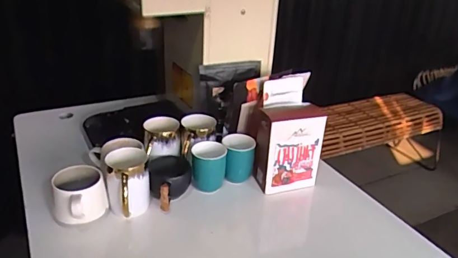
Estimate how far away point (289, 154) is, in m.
0.749
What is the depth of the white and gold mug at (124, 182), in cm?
70.3
